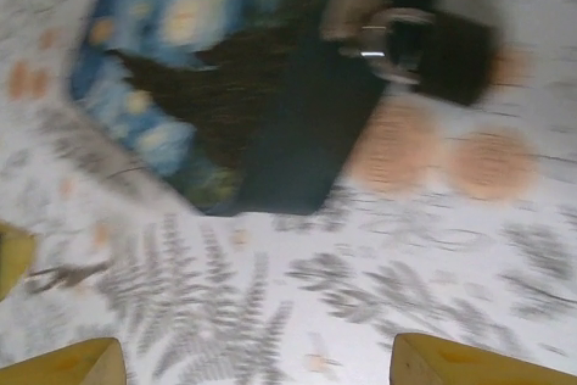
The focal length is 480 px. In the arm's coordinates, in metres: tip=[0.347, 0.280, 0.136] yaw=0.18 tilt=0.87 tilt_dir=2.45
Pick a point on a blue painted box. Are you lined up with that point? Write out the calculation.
Blue painted box: pixel (188, 31)
Going straight down, the gripper lands at: (442, 308)
Gap right in the image ≈ -0.063 m
Gap up in the image ≈ 0.109 m
Image right, in the arm's axes = (cos(yaw), sin(yaw)) = (cos(0.18), sin(0.18)) = (0.984, 0.179)
Image up, in the arm's axes = (-sin(yaw), cos(yaw)) = (-0.179, 0.984)
Move = gap right × image right + gap up × image up = -0.063 × (0.984, 0.179) + 0.109 × (-0.179, 0.984) = (-0.082, 0.096) m
Goal = tip + move = (0.347, 0.280) + (-0.082, 0.096) = (0.265, 0.376) m
Length of the move = √((-0.082)² + 0.096²) = 0.126 m
Lined up (within 0.02 m)? 0.126 ≥ 0.02, so no
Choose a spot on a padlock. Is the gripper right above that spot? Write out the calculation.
Padlock: pixel (413, 49)
Going straight down, the gripper lands at: (442, 308)
Gap right in the image ≈ 0.006 m (as if seen from straight overhead; perspective puts the point's pixel left of the landing spot)
Gap up in the image ≈ 0.099 m
Image right, in the arm's axes = (cos(yaw), sin(yaw)) = (cos(0.18), sin(0.18)) = (0.984, 0.179)
Image up, in the arm's axes = (-sin(yaw), cos(yaw)) = (-0.179, 0.984)
Move = gap right × image right + gap up × image up = 0.006 × (0.984, 0.179) + 0.099 × (-0.179, 0.984) = (-0.012, 0.098) m
Goal = tip + move = (0.347, 0.280) + (-0.012, 0.098) = (0.335, 0.378) m
Length of the move = √((-0.012)² + 0.098²) = 0.099 m
Lined up (within 0.02 m)? 0.099 ≥ 0.02, so no
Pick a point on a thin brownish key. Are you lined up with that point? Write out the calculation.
Thin brownish key: pixel (68, 277)
Going straight down, the gripper lands at: (442, 308)
Gap right in the image ≈ -0.266 m
Gap up in the image ≈ 0.014 m
Image right, in the arm's axes = (cos(yaw), sin(yaw)) = (cos(0.18), sin(0.18)) = (0.984, 0.179)
Image up, in the arm's axes = (-sin(yaw), cos(yaw)) = (-0.179, 0.984)
Move = gap right × image right + gap up × image up = -0.266 × (0.984, 0.179) + 0.014 × (-0.179, 0.984) = (-0.264, -0.034) m
Goal = tip + move = (0.347, 0.280) + (-0.264, -0.034) = (0.083, 0.246) m
Length of the move = √((-0.264)² + (-0.034)²) = 0.266 m
Lined up (within 0.02 m)? 0.266 ≥ 0.02, so no
